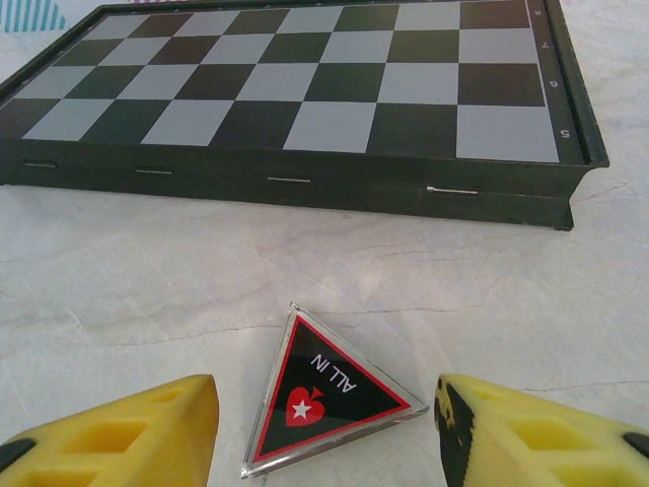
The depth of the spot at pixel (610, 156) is 21.7 cm.
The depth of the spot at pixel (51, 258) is 22.2 cm.
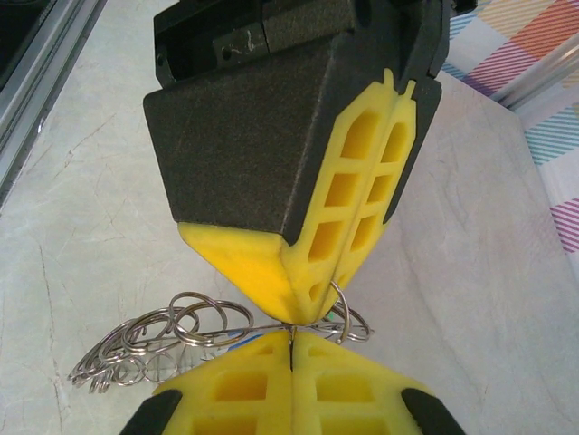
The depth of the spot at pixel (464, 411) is 33.8 cm.
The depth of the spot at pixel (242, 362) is 7.5 cm.
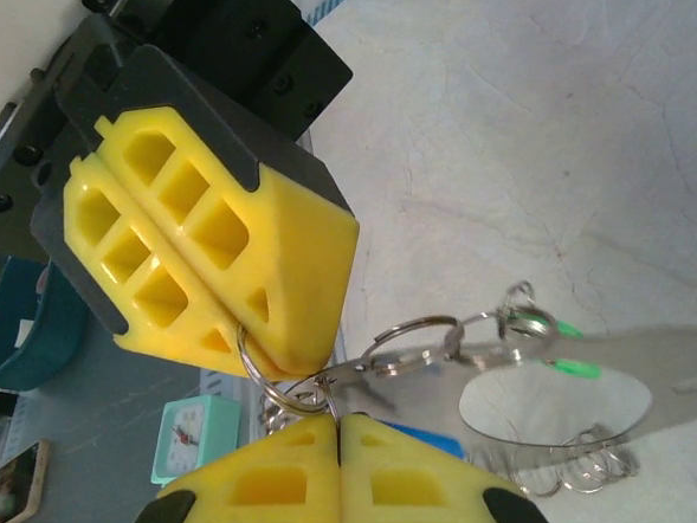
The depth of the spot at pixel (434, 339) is 28.8 cm.
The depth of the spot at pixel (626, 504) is 20.1 cm.
